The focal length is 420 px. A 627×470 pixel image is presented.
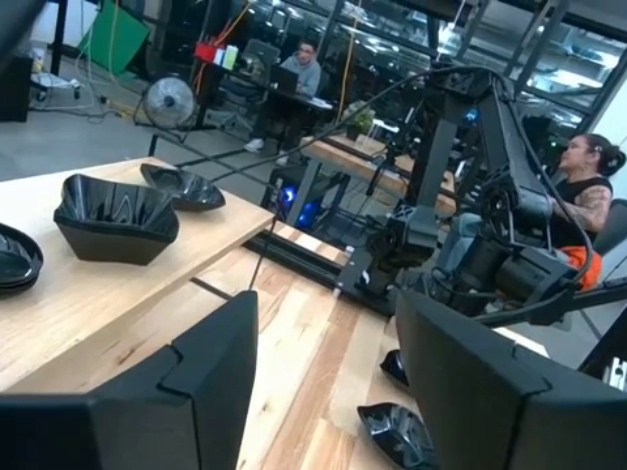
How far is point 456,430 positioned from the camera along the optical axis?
7.8 cm

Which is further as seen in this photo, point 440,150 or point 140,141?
point 140,141

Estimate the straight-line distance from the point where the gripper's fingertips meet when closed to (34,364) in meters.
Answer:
0.20

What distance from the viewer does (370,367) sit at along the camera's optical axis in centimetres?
58.7

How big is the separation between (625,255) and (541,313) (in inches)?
142.62

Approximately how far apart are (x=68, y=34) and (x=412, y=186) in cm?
450.9

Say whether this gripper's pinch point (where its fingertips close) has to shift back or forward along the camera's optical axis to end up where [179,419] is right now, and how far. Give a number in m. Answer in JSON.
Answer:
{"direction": "back", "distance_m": 0.057}

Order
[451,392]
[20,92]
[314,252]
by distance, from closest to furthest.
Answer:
[451,392] → [314,252] → [20,92]

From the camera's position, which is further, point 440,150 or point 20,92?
point 20,92

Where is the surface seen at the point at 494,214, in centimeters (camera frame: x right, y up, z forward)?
(21.4, 2.4, 51.3)

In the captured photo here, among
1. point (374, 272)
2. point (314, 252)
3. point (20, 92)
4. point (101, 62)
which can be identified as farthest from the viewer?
point (101, 62)

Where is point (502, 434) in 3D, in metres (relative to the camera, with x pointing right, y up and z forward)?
(0.028, -0.030, 0.064)

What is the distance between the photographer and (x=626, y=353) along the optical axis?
0.64 metres

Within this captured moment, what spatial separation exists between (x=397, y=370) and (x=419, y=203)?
0.833 ft

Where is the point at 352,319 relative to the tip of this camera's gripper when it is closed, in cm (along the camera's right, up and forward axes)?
(5.6, -11.5, 57.4)

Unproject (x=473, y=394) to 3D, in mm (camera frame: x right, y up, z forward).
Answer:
(27, -27, 72)

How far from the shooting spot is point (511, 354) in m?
0.07

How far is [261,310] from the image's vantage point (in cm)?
61.4

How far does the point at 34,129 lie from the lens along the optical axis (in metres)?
3.04

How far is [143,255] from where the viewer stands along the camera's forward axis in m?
0.33

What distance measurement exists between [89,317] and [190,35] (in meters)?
5.08

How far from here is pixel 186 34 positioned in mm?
4646

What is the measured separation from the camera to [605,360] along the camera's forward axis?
651mm

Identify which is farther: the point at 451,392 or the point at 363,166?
the point at 363,166

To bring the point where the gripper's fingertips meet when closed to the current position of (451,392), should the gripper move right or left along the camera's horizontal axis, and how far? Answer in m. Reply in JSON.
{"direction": "right", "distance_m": 0.021}

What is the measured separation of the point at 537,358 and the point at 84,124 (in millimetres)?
4075

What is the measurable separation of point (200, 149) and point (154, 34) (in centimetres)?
197.4
